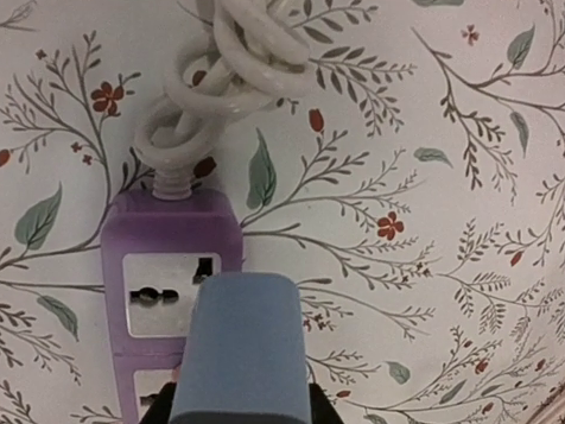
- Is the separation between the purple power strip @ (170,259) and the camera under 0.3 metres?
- yes
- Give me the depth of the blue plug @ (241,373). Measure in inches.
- approx. 2.8 inches
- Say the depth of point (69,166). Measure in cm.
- approx. 14.1 centimetres
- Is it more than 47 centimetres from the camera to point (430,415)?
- no
